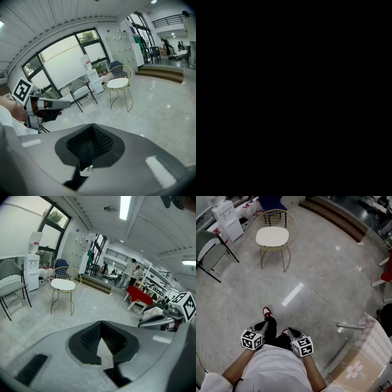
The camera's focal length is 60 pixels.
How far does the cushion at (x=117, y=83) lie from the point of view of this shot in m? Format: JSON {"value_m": 1.00}
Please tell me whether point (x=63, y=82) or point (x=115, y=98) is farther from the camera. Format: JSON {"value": "point (x=63, y=82)"}
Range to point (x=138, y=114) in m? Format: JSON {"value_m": 0.84}
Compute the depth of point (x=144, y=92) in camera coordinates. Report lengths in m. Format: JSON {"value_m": 1.17}
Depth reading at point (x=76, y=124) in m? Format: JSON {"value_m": 1.19}
